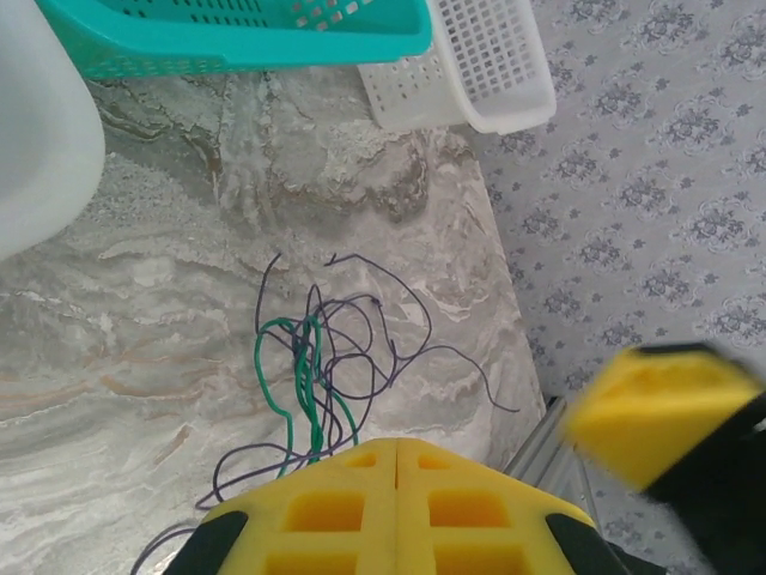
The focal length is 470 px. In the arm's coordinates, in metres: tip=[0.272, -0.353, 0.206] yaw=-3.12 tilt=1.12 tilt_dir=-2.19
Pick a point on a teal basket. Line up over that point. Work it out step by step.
Teal basket: pixel (113, 38)
Going straight down, the gripper lands at: (63, 461)
Offset right in the picture ~ -0.047 m (measured in the arm's xy plane; from this camera angle, the point appears right of the landing spot)
Offset up in the picture ~ 0.128 m
Picture right, in the arm's axes = (cos(yaw), sin(yaw)) = (cos(-3.12), sin(-3.12)) = (-1.000, -0.022)
Picture up, in the arm's axes = (-sin(yaw), cos(yaw)) = (0.022, -1.000)
Move = offset right * picture right + offset up * picture up = -0.047 * (-1.000, -0.022) + 0.128 * (0.022, -1.000) = (0.050, -0.127) m
New position = tip + move = (0.272, -0.353) + (0.050, -0.127) = (0.322, -0.480) m
Distance to move = sqrt(0.050**2 + (-0.127)**2) = 0.136 m
Lined up before the move (within 0.02 m)? 0.136 >= 0.02, so no
